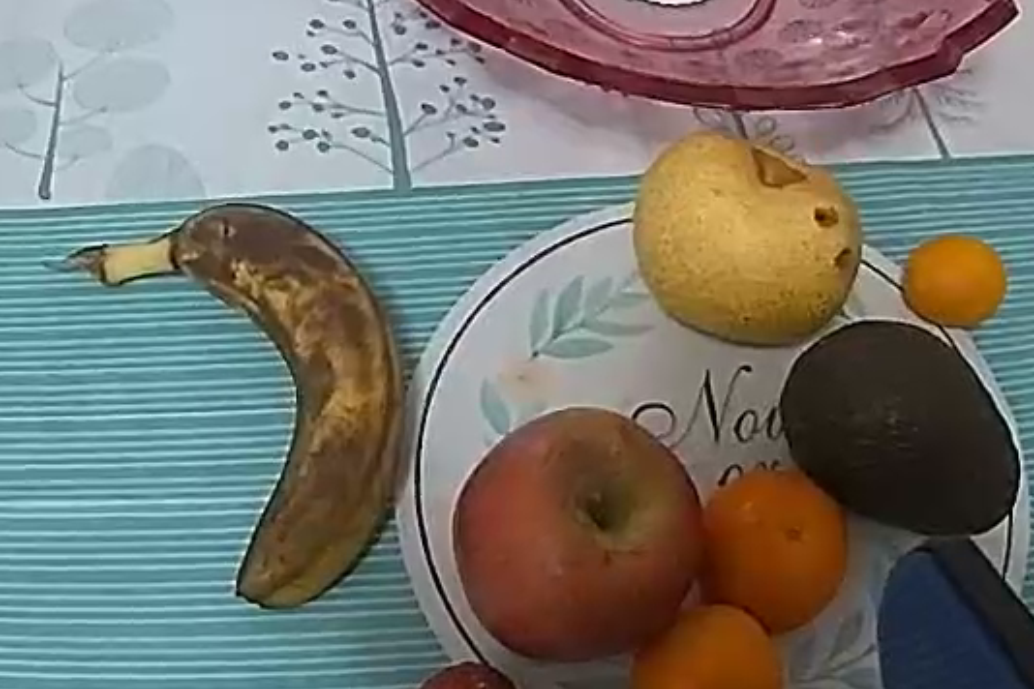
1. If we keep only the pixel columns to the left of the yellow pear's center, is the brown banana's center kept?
Yes.
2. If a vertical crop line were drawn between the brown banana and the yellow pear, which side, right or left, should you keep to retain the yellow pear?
Right.
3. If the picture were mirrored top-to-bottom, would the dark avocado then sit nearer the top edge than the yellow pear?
Yes.
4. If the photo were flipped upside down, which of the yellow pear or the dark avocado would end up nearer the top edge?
The dark avocado.
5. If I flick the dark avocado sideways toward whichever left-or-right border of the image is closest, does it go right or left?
Right.
